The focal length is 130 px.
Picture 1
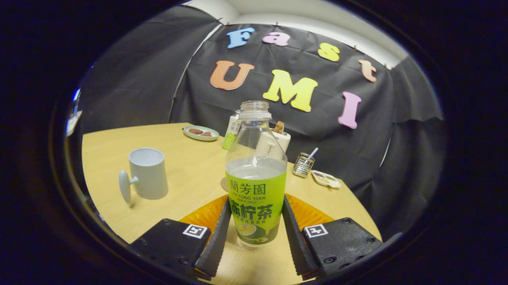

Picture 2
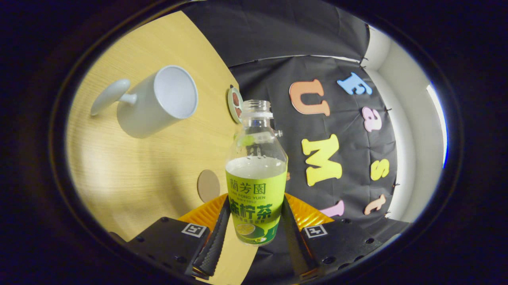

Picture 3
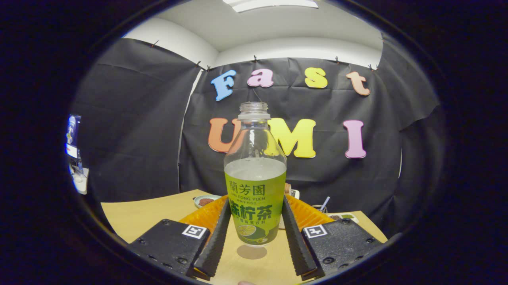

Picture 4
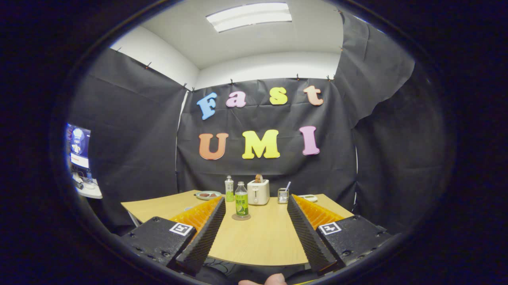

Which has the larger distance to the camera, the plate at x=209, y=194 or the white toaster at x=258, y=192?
The plate.
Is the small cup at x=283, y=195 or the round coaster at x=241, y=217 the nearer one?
The round coaster.
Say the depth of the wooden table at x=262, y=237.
Approx. 34.0 cm.
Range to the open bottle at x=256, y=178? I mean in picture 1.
Approx. 10.6 cm.
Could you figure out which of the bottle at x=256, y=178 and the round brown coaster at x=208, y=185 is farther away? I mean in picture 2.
The round brown coaster.
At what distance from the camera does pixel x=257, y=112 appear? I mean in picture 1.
Approx. 11.8 cm.
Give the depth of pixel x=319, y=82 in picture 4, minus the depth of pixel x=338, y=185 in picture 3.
54.1 cm.
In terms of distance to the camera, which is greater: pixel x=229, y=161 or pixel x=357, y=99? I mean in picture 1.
Pixel x=357, y=99.
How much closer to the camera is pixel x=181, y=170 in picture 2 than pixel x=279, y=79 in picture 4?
106.5 cm.
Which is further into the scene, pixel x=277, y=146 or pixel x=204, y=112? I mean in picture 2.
Pixel x=204, y=112.
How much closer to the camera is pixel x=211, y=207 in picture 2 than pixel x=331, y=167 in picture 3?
57.0 cm.
